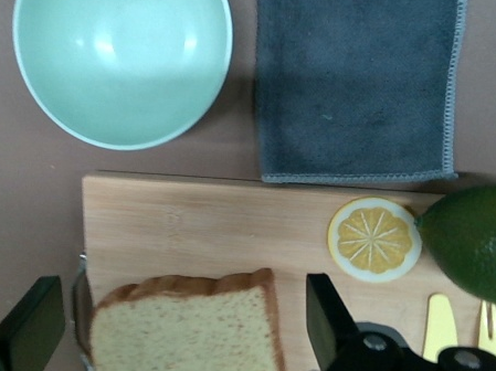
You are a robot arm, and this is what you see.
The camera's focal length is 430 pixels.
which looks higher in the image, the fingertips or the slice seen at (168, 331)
The fingertips

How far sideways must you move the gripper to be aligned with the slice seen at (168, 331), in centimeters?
Left by 2.0 centimeters

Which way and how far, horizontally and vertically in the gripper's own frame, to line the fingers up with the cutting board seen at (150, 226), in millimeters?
Left by 33 millimeters; down by 30 millimeters

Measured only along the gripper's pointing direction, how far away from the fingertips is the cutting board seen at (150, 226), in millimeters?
144 millimeters

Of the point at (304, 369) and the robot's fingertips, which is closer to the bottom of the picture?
The point at (304, 369)

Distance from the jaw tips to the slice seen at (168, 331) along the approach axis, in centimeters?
12.9 centimeters

